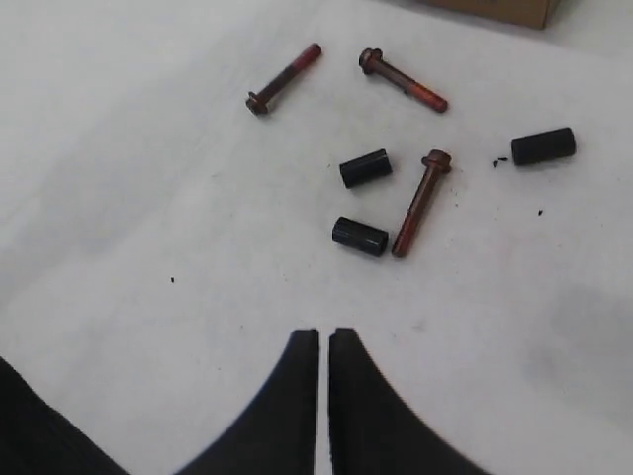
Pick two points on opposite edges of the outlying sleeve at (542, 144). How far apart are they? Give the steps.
True size ≈ 1.8 cm
Edges: (540, 132), (546, 161)
Size in pixels = √((546 − 540)² + (161 − 132)²) = 30 px
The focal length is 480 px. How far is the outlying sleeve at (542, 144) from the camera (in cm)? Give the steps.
Distance from the camera = focal length × true size / size in pixels = 480 × 1.8 / 30 = 28.8 cm
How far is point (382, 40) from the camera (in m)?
0.366
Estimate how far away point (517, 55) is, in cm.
33.1
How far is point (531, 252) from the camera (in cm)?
29.1
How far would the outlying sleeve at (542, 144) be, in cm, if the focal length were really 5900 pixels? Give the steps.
Distance from the camera = focal length × true size / size in pixels = 5900 × 1.8 / 30 = 354.0 cm
